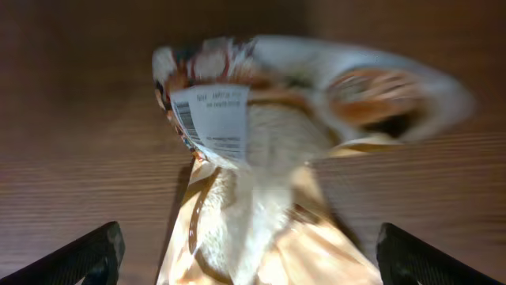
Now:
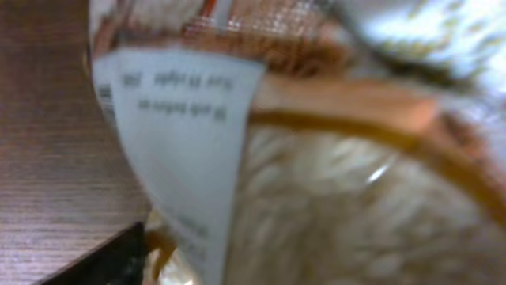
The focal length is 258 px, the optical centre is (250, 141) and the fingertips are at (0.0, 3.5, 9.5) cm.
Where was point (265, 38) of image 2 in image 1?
[248, 77]
